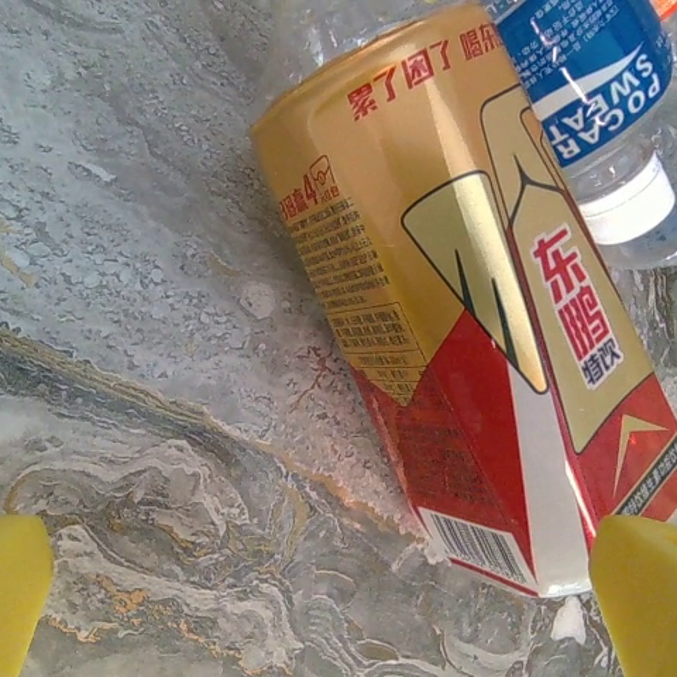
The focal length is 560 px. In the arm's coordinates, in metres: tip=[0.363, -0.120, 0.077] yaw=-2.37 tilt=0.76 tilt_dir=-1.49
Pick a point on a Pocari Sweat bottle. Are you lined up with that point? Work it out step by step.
Pocari Sweat bottle: at (594, 85)
Going straight down, the gripper lands at: (198, 494)
Error right in the picture ≈ 0.086 m
Error up in the picture ≈ 0.110 m
Picture right, in the arm's axes = (cos(yaw), sin(yaw)) = (cos(-2.37), sin(-2.37)) = (-0.717, -0.697)
Picture up, in the arm's axes = (-sin(yaw), cos(yaw)) = (0.697, -0.717)
Move = error right * picture right + error up * picture up = 0.086 * (-0.717, -0.697) + 0.110 * (0.697, -0.717) = (0.015, -0.139) m
New position = tip + move = (0.363, -0.120) + (0.015, -0.139) = (0.378, -0.259) m
Length of the move = sqrt(0.015^2 + (-0.139)^2) = 0.140 m
Lined up (within 0.02 m)? 0.140 >= 0.02, so no
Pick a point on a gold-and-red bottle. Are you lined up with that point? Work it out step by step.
Gold-and-red bottle: at (474, 310)
Going straight down, the gripper lands at: (198, 494)
Error right in the picture ≈ 0.040 m
Error up in the picture ≈ 0.044 m
Picture right, in the arm's axes = (cos(yaw), sin(yaw)) = (cos(-2.37), sin(-2.37)) = (-0.717, -0.697)
Picture up, in the arm's axes = (-sin(yaw), cos(yaw)) = (0.697, -0.717)
Move = error right * picture right + error up * picture up = 0.040 * (-0.717, -0.697) + 0.044 * (0.697, -0.717) = (0.002, -0.059) m
New position = tip + move = (0.363, -0.120) + (0.002, -0.059) = (0.365, -0.179) m
Length of the move = sqrt(0.002^2 + (-0.059)^2) = 0.059 m
Lined up (within 0.02 m)? 0.059 >= 0.02, so no
